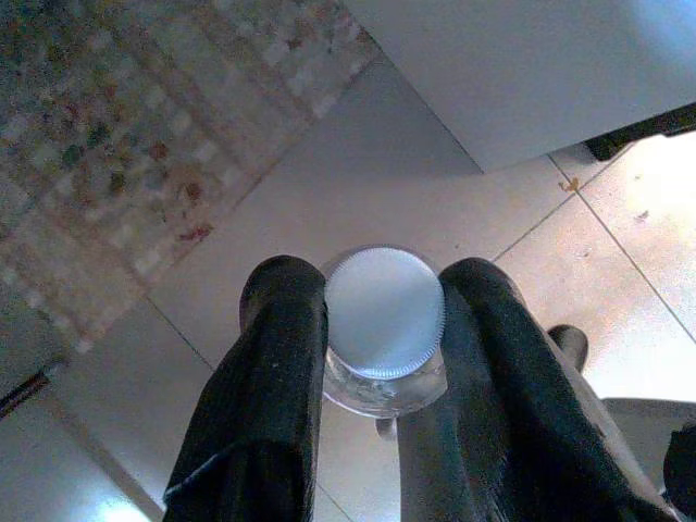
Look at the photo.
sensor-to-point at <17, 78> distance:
620 millimetres
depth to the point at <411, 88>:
612 millimetres
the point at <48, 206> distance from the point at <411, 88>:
553 millimetres
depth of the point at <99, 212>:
642 millimetres
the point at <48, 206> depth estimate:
640 millimetres
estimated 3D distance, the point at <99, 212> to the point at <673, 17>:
680 millimetres
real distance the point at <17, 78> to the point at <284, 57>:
380 millimetres
